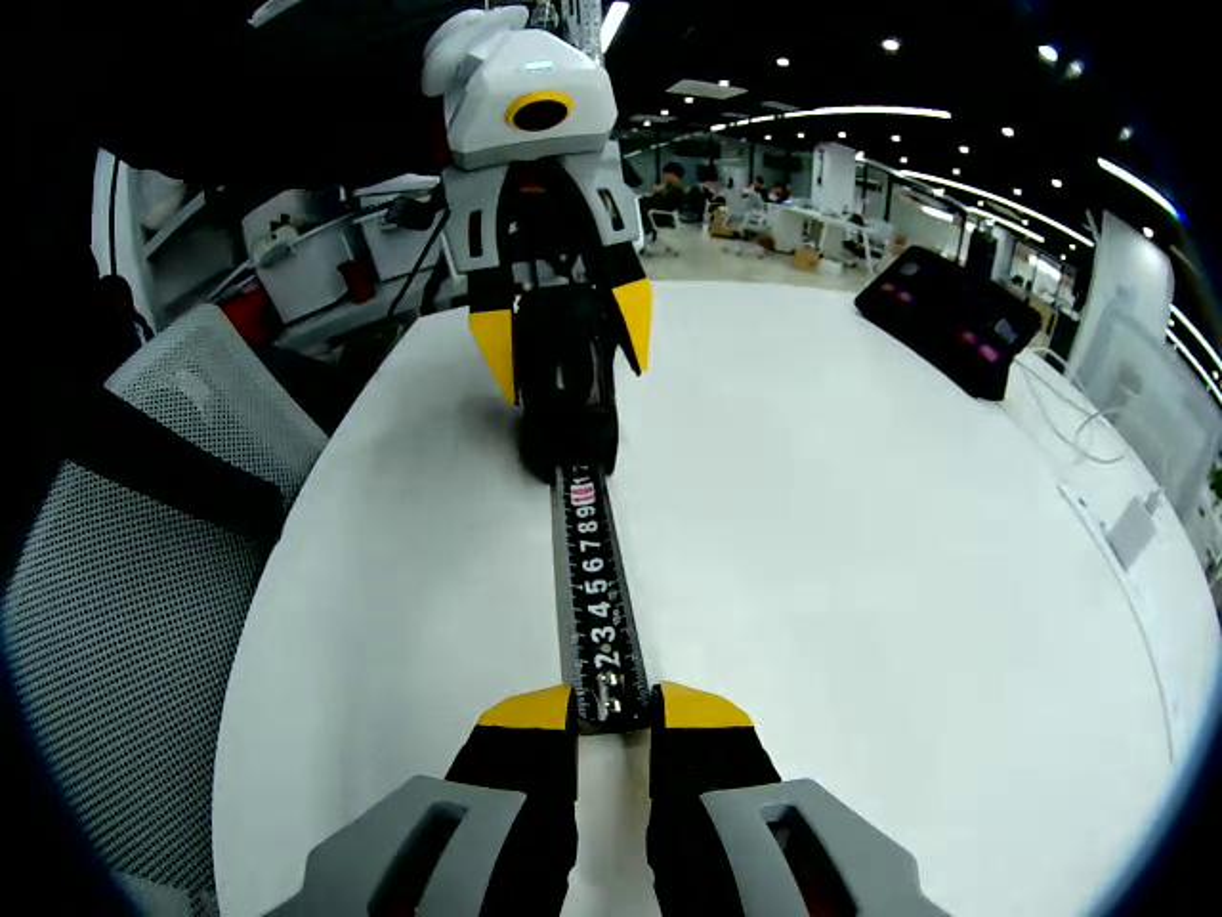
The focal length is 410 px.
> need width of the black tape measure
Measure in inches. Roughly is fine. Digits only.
1
